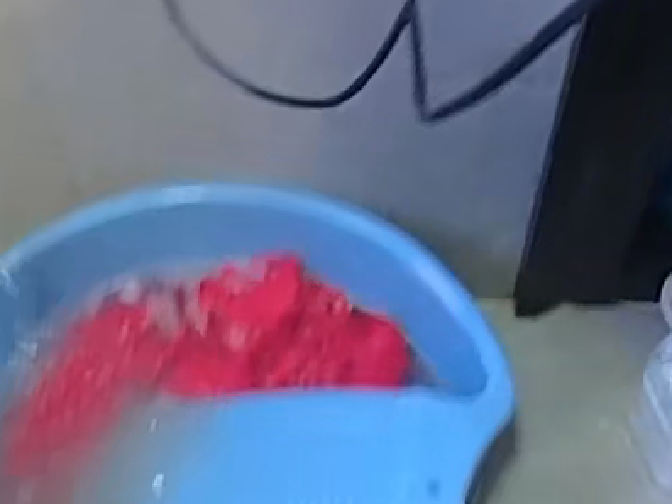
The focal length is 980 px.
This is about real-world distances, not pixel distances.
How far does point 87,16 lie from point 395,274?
33.1cm

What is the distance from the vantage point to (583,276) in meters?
0.953

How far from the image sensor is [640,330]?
92.4 cm

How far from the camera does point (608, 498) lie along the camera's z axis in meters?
0.864

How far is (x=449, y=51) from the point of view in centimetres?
74.7

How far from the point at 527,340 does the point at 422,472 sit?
0.918ft

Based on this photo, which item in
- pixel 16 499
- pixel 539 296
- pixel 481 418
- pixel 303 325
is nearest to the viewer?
pixel 481 418

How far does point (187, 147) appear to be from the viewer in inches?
32.30

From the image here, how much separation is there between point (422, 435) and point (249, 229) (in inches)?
10.24

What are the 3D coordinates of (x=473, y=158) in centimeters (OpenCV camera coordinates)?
(11.5, -7.9, 83.3)

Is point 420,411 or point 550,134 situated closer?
point 420,411

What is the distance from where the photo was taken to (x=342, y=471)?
728 mm

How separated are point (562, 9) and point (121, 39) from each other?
0.323 metres

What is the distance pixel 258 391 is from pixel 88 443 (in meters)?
0.151

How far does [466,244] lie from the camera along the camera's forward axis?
2.994 feet

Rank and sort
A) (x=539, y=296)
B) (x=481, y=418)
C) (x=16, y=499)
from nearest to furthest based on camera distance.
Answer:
(x=481, y=418), (x=16, y=499), (x=539, y=296)

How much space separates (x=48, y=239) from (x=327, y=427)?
0.925 feet

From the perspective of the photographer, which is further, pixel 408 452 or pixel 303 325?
pixel 303 325

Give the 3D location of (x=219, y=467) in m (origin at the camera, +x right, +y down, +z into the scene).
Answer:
(-0.092, 0.171, 0.769)

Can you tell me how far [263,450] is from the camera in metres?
0.768

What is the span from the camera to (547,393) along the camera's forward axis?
908mm

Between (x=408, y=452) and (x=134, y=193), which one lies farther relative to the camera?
(x=134, y=193)

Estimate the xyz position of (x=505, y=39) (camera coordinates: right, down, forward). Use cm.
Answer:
(12.4, -15.6, 72.7)
